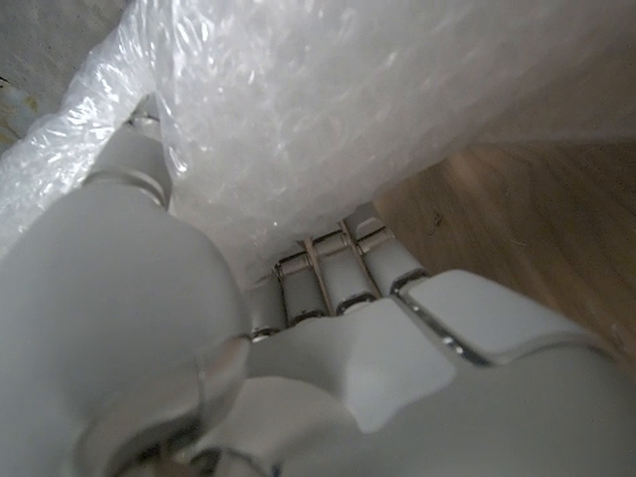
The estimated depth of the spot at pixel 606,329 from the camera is 157 mm.
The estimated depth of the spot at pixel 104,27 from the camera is 722 mm.
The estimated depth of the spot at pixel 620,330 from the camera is 152 mm.
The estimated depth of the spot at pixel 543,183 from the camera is 245 mm.
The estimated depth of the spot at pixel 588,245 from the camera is 189 mm.
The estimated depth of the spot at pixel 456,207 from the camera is 317 mm.
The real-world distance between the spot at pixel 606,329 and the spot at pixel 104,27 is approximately 1065 mm.
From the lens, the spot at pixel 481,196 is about 296 mm away.
